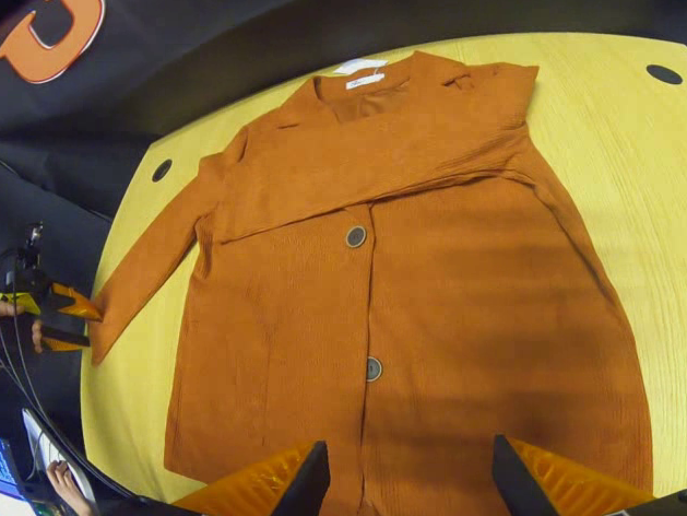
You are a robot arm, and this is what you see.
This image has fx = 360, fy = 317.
Estimate the distance between the camera and the spot at pixel 510,473. Use millimetres. Roughly is fine. Digits only. 100
Estimate the distance between the camera and the spot at pixel 338,225. Use millimetres. Roughly is fine. Digits only. 337
Estimate the distance between the camera and the spot at pixel 587,309. Use millimetres. Roughly is fine. Digits only. 213
Estimate the distance between the camera and the spot at pixel 129,225. Use millimetres. Roughly is fine. Digits only. 589
Estimate the distance between the camera and the spot at pixel 561,480. Use millimetres. Roughly is fine. Digits only. 78
